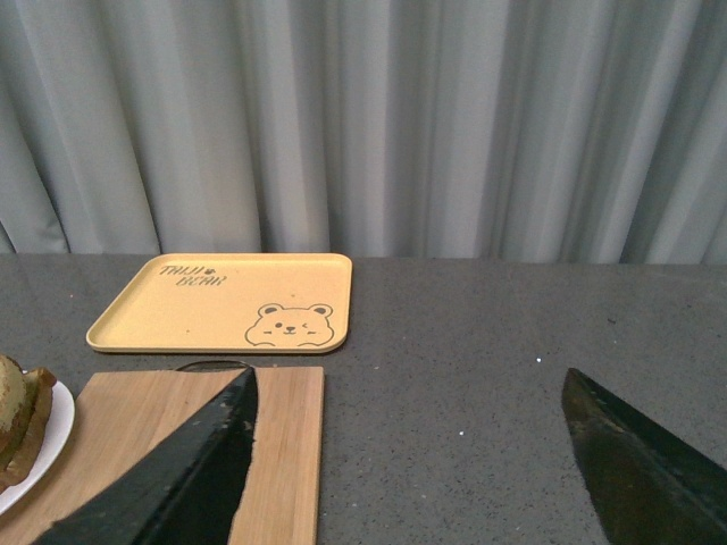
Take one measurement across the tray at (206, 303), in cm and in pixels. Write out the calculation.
Physical span ≈ 31.1 cm
Edges: (113, 303), (349, 303)
Apparent span = 349 - 113 = 236 px
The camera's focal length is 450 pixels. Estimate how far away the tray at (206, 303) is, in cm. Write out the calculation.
Depth = focal length · physical span / apparent span = 450 · 31.1 / 236 = 59.3 cm
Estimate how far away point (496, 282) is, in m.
0.657
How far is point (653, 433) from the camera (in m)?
0.077
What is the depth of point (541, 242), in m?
0.717
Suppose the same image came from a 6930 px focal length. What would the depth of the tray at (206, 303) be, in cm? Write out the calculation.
Depth = focal length · physical span / apparent span = 6930 · 31.1 / 236 = 913.2 cm
